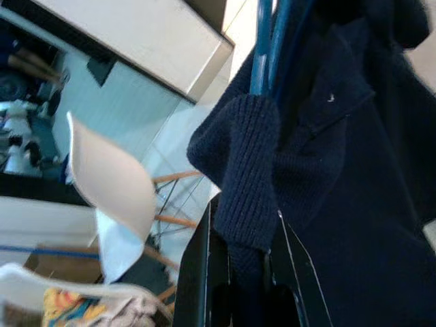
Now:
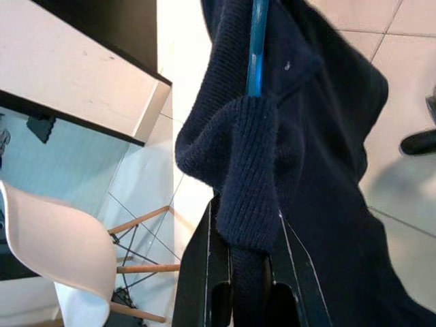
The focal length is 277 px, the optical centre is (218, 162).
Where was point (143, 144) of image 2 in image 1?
[195, 102]
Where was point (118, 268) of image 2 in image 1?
[155, 215]
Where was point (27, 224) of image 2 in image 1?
[85, 157]
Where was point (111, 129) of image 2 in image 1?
[167, 81]
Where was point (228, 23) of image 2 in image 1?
moved
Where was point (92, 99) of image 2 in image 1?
[155, 48]
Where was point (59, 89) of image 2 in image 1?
[126, 33]
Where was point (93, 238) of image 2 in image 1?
[138, 182]
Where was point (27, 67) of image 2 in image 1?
[101, 6]
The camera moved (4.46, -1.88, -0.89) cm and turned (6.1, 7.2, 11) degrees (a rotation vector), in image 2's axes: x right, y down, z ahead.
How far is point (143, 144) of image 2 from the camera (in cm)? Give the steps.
Match in image 1: (195, 102)
Lens distortion: small
Corrected for the turn = (195, 102) rotated by (-6.1, -7.2, -11) degrees = (152, 140)
Parallax in x = 152 - 143 = 9 px, too small to triangulate
Estimated depth ~ 141.0 cm
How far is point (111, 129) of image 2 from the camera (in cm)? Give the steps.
Match in image 1: (167, 81)
Lens distortion: small
Corrected for the turn = (167, 81) rotated by (-6.1, -7.2, -11) degrees = (120, 124)
Parallax in x = 120 - 111 = 9 px, too small to triangulate
Estimated depth ~ 126.7 cm
